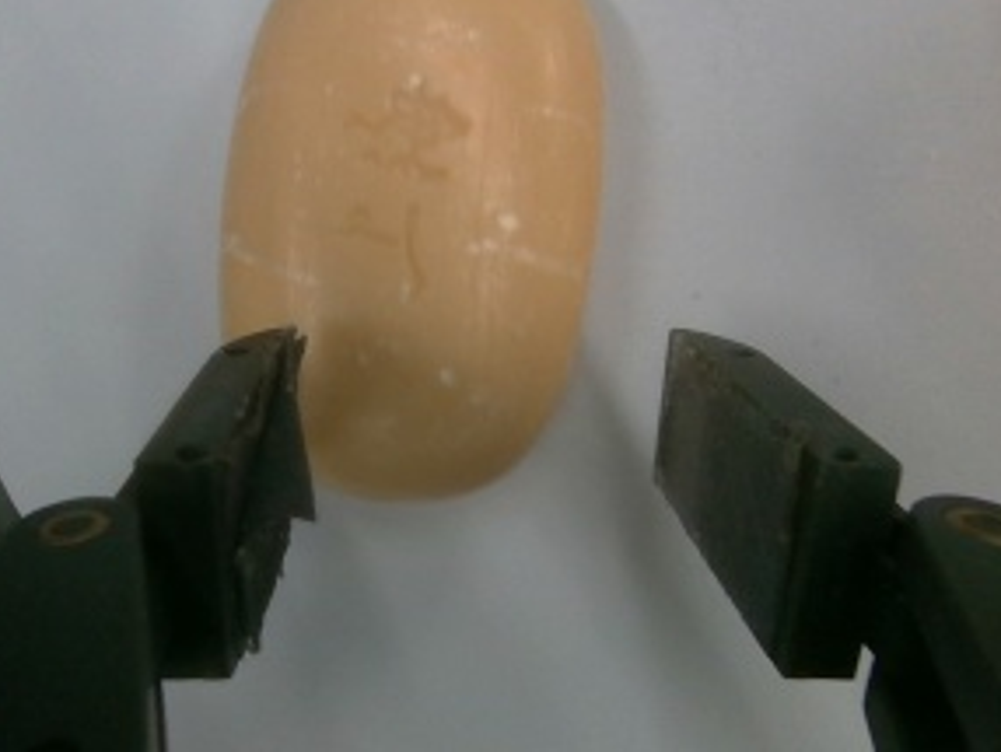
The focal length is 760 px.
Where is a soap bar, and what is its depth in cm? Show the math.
Position in the image: (418, 201)
Endpoints: (225, 179), (596, 232)
Apparent size = √((596 − 225)² + (232 − 179)²) = 375 px
Actual size ≈ 5.9 cm
Depth = focal length × actual size / apparent size = 760 × 5.9 / 375 = 12.0 cm
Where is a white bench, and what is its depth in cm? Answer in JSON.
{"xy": [876, 124], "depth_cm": 12.5}
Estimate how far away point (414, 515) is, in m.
0.14
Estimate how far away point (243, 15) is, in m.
0.14
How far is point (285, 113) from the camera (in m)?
0.12
